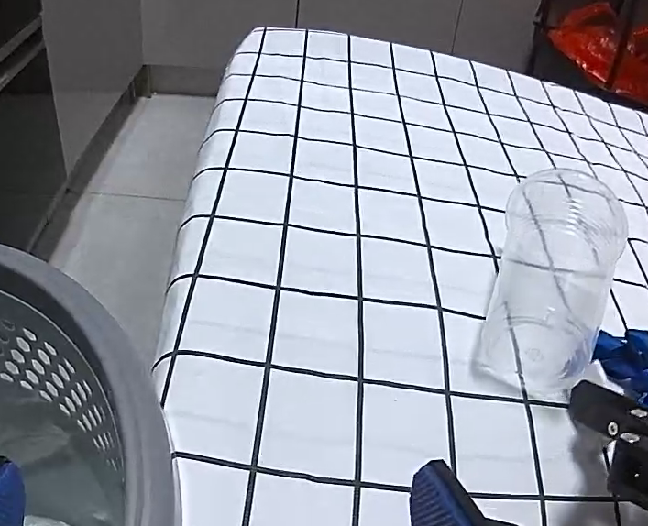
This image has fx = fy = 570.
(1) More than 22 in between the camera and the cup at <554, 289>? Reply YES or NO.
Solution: NO
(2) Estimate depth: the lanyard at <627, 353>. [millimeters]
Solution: 242 mm from the camera.
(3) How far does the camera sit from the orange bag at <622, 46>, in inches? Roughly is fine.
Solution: 32 in, roughly.
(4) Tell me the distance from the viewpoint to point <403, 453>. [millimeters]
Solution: Roughly 207 mm from the viewpoint.
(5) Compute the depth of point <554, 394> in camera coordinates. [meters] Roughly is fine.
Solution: I'd estimate 0.24 m.
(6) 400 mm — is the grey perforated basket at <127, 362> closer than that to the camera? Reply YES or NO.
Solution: YES
